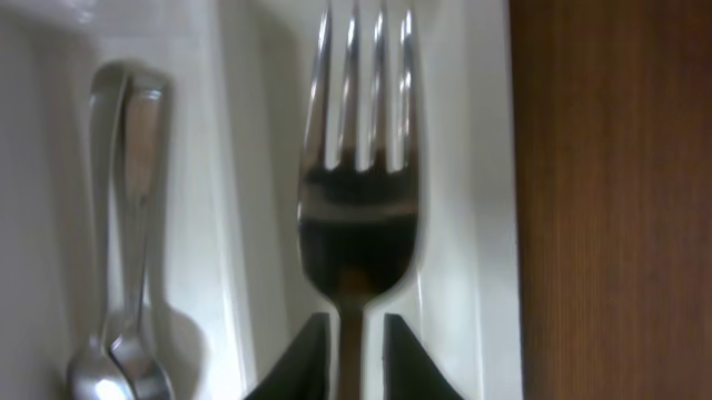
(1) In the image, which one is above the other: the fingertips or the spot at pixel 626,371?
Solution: the fingertips
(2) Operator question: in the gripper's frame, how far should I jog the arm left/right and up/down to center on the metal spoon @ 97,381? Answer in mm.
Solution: left: 123 mm / down: 80 mm
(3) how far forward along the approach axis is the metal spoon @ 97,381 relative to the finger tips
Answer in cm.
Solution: 5 cm
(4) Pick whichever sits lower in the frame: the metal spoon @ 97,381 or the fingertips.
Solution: the metal spoon @ 97,381
